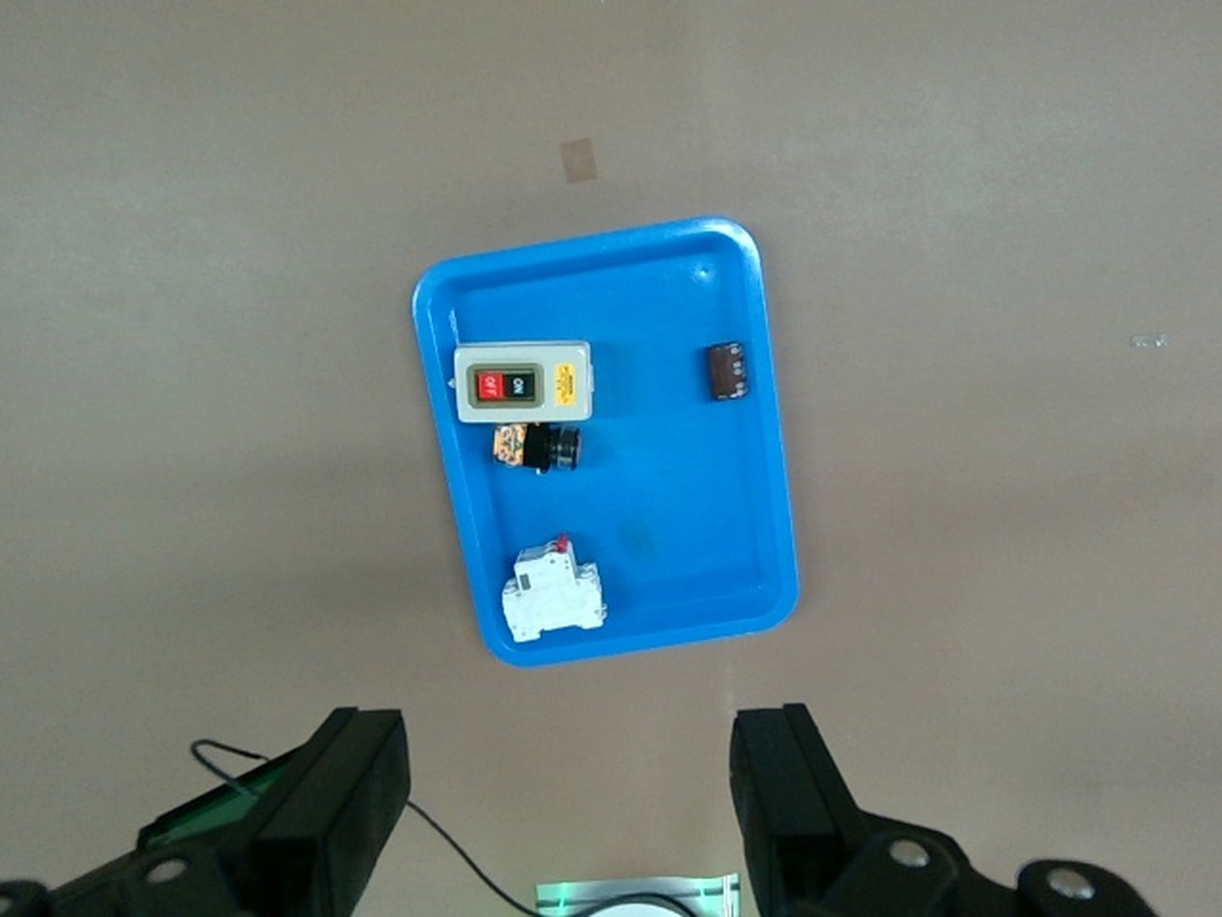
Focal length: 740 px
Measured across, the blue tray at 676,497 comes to 26.3 centimeters.
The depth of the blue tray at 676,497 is 61.6 centimeters.
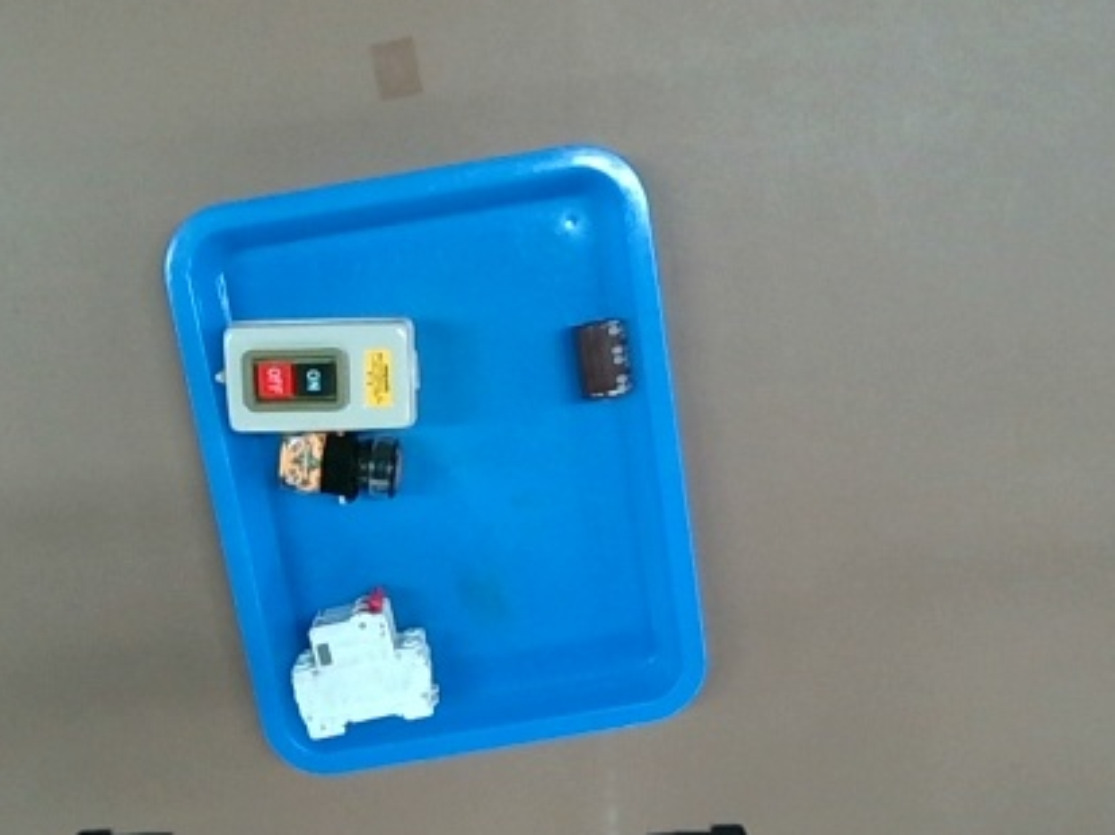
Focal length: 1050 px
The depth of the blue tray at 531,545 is 62.6 centimeters.
